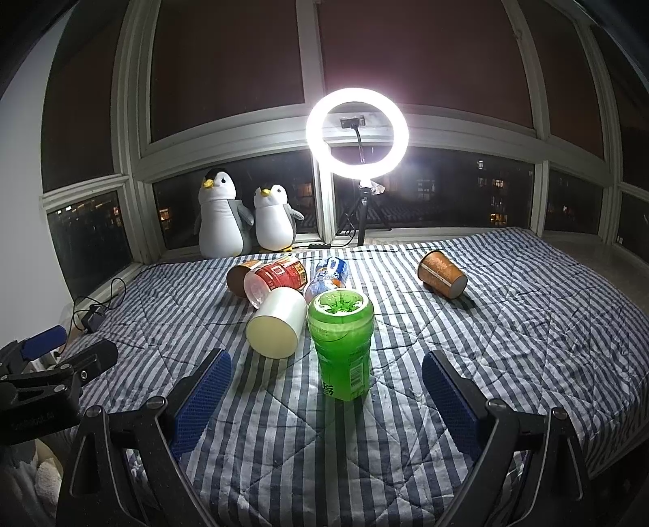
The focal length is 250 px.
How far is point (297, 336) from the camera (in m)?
0.327
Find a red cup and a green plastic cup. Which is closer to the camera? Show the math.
Red cup: pixel (276, 278), depth ≈ 42.4 cm
Green plastic cup: pixel (342, 345), depth ≈ 22.9 cm
Depths: 22.9 < 42.4
Closer to the camera: green plastic cup
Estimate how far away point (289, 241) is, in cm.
76.8
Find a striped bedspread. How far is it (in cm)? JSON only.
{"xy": [507, 345], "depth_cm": 30.2}
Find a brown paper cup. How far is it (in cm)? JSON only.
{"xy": [442, 274], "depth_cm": 42.8}
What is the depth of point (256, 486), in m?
0.173
